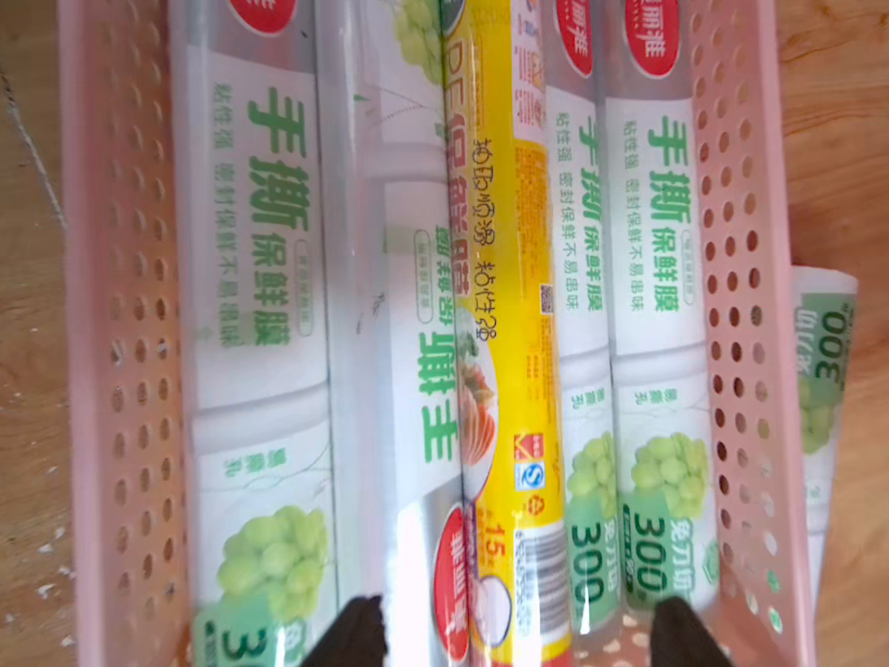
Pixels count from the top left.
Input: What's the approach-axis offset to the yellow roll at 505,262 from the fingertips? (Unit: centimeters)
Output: 12.3cm.
